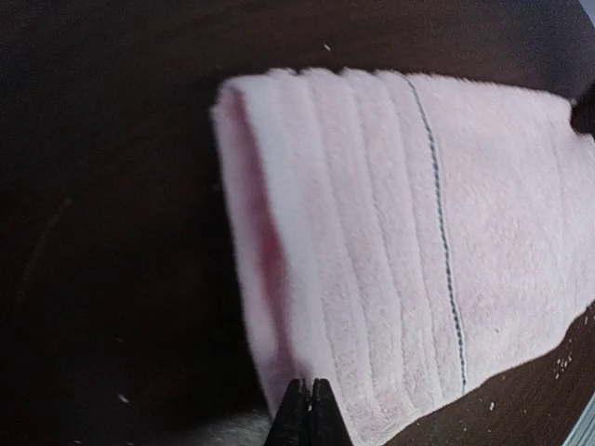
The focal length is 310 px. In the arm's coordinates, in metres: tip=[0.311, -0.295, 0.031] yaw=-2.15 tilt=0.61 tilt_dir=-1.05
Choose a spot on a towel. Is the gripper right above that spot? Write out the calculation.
Towel: pixel (390, 242)
Spot straight below the gripper: (292, 374)
Error right in the picture ~ 0.039 m
Error up in the picture ~ 0.052 m
Picture right, in the arm's axes = (cos(yaw), sin(yaw)) = (cos(-2.15), sin(-2.15)) = (-0.547, -0.837)
Picture up, in the arm's axes = (-sin(yaw), cos(yaw)) = (0.837, -0.547)
Move = error right * picture right + error up * picture up = 0.039 * (-0.547, -0.837) + 0.052 * (0.837, -0.547) = (0.022, -0.061) m
Goal = tip + move = (0.311, -0.295) + (0.022, -0.061) = (0.333, -0.356) m
Length of the move = sqrt(0.022**2 + (-0.061)**2) = 0.065 m
Lined up (within 0.02 m)? 0.065 >= 0.02, so no
